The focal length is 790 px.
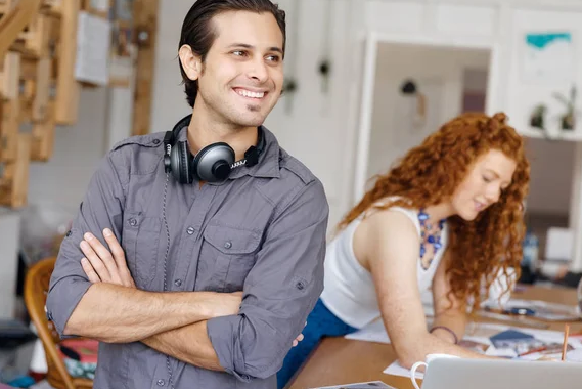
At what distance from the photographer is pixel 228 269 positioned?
1.60 metres

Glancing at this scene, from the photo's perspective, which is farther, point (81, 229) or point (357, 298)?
point (357, 298)

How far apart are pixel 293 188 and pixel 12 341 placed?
2431 mm

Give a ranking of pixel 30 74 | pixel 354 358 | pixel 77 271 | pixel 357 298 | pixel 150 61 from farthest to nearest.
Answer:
pixel 150 61
pixel 30 74
pixel 357 298
pixel 354 358
pixel 77 271

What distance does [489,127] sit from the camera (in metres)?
2.28

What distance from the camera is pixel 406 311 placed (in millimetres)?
2049

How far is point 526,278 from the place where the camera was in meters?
4.36

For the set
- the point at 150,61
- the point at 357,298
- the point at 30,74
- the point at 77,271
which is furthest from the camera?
the point at 150,61

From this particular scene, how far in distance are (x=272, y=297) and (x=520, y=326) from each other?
131 centimetres

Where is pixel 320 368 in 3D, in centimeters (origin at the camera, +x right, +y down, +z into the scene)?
(7, 42, 192)

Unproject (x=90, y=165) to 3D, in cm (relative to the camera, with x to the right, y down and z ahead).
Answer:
(-142, -21, 560)

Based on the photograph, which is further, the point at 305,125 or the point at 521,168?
the point at 305,125

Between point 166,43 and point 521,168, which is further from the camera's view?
point 166,43

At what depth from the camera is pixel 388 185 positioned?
8.02ft

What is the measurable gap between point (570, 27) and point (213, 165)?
4.77 meters

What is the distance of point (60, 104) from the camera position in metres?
3.73

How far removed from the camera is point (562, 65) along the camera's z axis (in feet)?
18.6

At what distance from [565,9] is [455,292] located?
3916 millimetres

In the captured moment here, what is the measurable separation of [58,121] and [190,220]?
7.74 ft

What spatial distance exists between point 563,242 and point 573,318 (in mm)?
2789

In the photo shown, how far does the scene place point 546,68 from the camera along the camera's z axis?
5.70m

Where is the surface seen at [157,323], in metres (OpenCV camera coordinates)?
(-0.26, 0.25, 1.52)

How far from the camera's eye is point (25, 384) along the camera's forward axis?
3570mm
